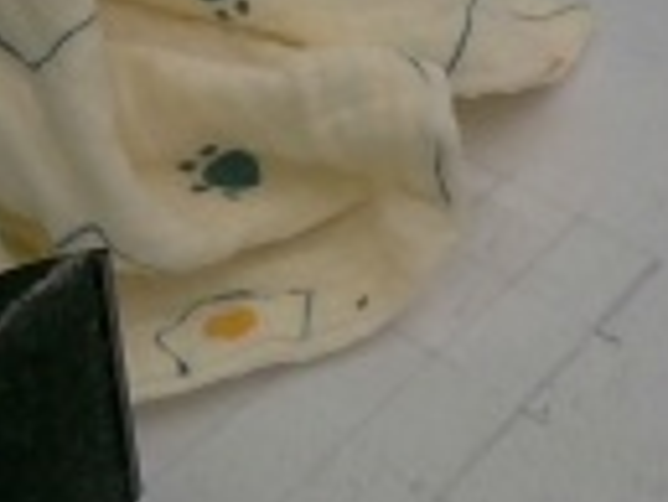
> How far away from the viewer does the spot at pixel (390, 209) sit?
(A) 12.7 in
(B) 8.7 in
(B)
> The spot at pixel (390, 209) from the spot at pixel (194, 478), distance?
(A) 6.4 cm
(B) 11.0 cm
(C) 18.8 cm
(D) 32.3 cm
(A)
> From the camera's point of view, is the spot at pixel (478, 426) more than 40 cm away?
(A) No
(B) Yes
(A)
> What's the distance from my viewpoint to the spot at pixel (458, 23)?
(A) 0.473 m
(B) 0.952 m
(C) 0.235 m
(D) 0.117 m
(C)
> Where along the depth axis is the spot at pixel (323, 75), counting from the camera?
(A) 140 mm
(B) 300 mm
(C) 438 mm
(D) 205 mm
(D)
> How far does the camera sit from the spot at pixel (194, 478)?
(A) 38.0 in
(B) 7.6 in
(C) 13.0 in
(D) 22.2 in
(B)
